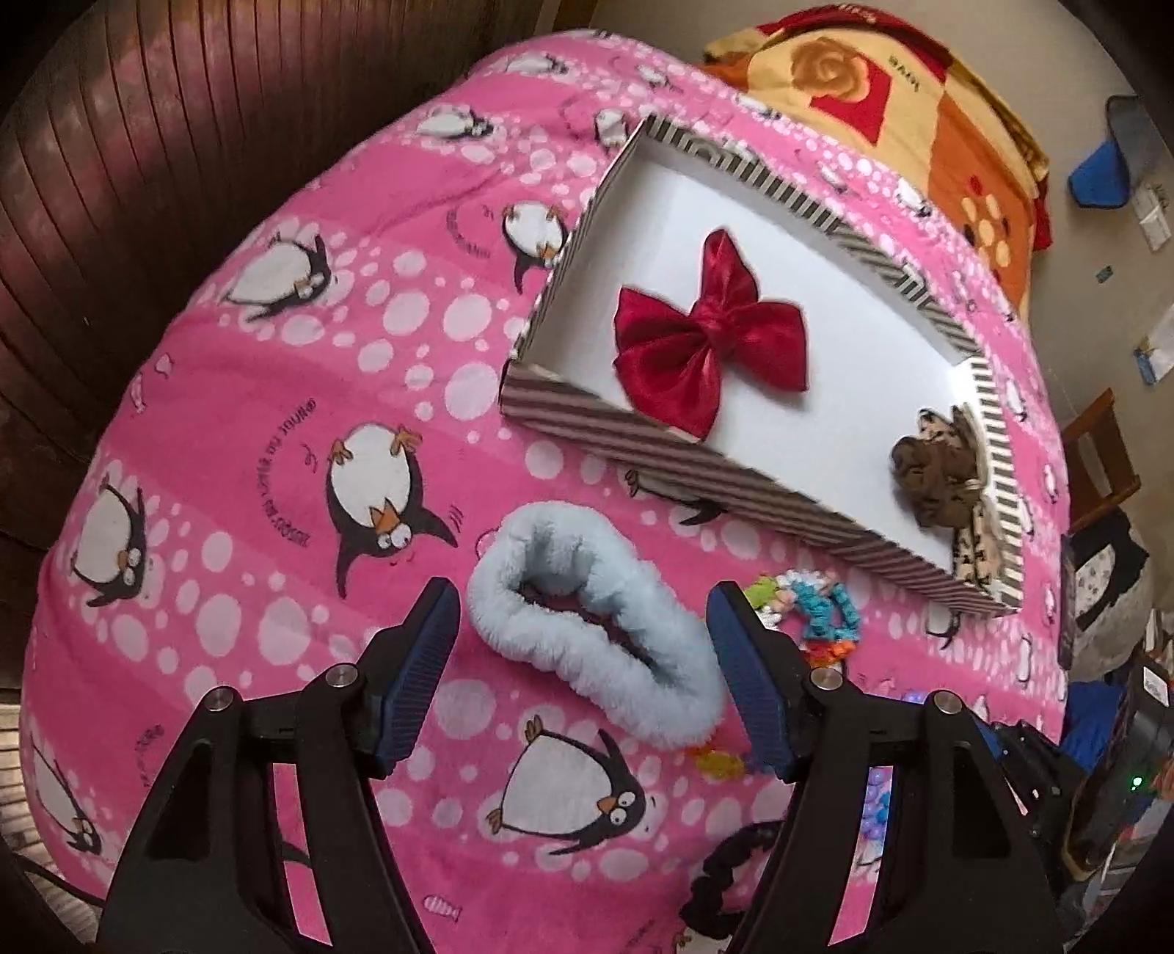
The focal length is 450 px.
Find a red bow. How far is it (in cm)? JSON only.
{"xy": [708, 335], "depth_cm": 17.3}
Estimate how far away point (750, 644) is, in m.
0.087
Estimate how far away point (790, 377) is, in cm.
19.2
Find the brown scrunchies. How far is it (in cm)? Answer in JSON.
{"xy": [935, 475], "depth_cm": 19.0}
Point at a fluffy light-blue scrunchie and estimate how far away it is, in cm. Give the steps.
Position in the image: (599, 639)
Endpoints: (570, 687), (647, 561)
Span in pixels = sqrt((647 - 570)^2 + (687 - 561)^2) = 148 px
True span: about 3.7 cm
Depth = focal length * true span / span in pixels = 450 * 3.7 / 148 = 11.2 cm
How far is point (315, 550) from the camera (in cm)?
12.7
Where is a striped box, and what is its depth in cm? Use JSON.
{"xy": [662, 447], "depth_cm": 14.3}
